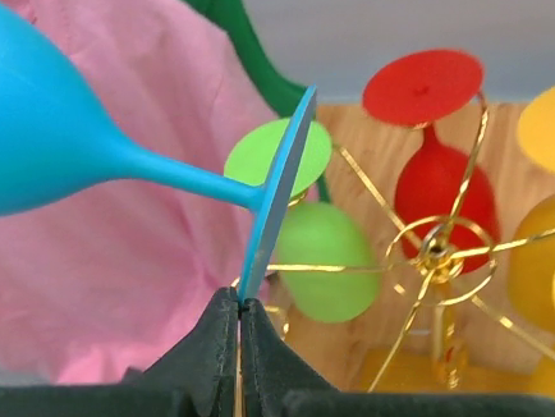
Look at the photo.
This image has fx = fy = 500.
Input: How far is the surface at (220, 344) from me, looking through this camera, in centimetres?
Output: 10.0
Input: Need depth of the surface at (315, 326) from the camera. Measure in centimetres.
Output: 62.9
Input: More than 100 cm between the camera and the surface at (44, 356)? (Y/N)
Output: N
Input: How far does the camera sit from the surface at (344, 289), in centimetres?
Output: 40.1
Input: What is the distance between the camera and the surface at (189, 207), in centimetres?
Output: 47.4
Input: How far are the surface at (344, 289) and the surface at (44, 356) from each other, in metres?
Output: 0.406
